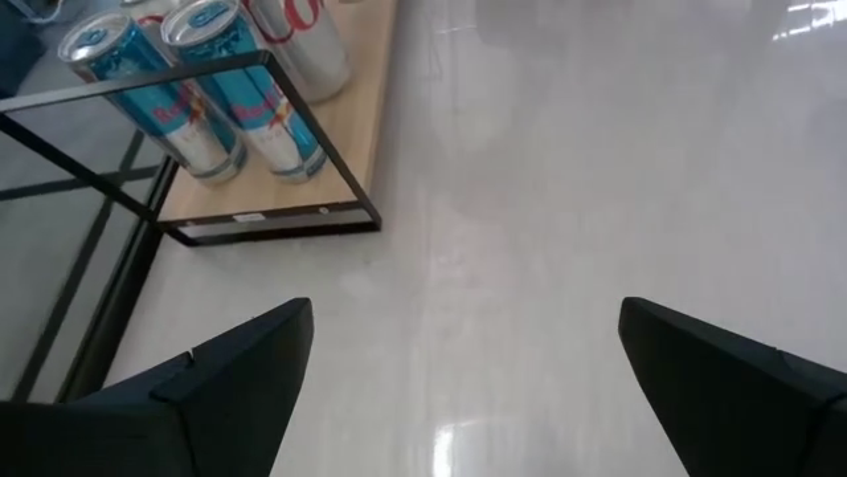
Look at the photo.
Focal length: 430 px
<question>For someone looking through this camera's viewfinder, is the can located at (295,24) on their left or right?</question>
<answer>Left</answer>
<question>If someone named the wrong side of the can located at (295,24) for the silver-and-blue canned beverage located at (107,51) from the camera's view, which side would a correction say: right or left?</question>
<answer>Left</answer>
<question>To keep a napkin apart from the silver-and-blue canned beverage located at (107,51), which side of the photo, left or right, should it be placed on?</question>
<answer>Right</answer>
